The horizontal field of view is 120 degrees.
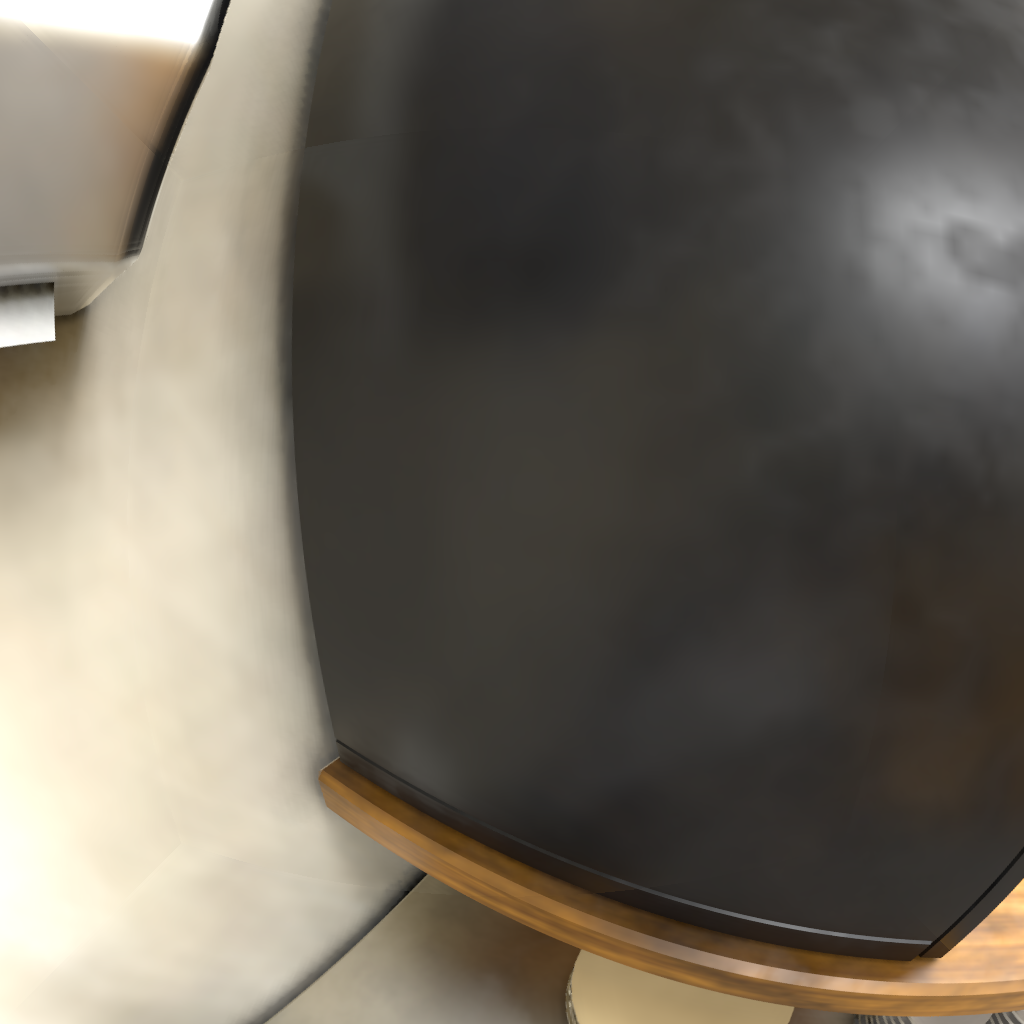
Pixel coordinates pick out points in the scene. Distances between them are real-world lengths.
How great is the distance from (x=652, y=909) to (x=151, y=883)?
1.022 ft

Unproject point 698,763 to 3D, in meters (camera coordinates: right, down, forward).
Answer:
(0.075, 0.101, 0.169)

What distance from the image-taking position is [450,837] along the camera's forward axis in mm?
261

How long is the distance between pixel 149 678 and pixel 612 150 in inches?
12.66

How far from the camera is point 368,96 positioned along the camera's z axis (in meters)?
0.17

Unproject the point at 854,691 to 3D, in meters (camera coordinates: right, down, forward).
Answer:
(0.118, 0.062, 0.132)

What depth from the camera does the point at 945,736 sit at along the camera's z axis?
0.11 m

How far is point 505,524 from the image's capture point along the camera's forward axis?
0.19 m

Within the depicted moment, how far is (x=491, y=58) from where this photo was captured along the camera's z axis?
141 millimetres

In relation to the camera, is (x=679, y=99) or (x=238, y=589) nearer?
(x=679, y=99)

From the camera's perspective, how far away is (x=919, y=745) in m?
0.12

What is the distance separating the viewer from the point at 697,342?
13.8 cm

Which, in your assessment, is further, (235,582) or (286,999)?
(286,999)

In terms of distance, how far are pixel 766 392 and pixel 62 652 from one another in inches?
12.30

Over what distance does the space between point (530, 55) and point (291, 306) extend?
0.621 ft

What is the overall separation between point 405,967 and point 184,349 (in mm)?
574

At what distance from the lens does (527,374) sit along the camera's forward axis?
6.72 inches

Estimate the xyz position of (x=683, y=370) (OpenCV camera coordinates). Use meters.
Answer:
(0.054, -0.044, 0.143)

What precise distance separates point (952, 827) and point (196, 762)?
0.40m

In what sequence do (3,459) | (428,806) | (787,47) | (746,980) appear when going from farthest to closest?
(428,806) > (746,980) > (3,459) > (787,47)

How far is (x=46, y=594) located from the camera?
0.15m

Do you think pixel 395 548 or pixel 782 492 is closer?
pixel 782 492

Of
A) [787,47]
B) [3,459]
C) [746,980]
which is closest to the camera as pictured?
[787,47]
